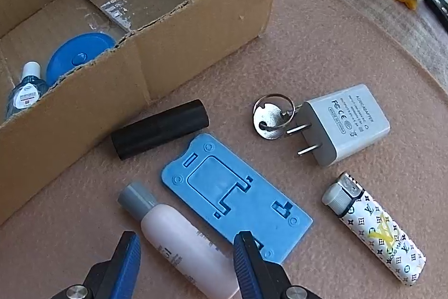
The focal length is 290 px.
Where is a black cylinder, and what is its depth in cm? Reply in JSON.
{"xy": [160, 129], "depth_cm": 14.8}
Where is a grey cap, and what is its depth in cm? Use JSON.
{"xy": [138, 200], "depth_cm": 13.4}
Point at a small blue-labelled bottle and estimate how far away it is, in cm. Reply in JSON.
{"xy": [26, 90], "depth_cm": 14.8}
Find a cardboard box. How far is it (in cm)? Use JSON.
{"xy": [199, 30], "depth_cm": 12.7}
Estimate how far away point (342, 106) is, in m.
0.14
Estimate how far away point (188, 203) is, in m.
0.14
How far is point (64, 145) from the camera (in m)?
0.13
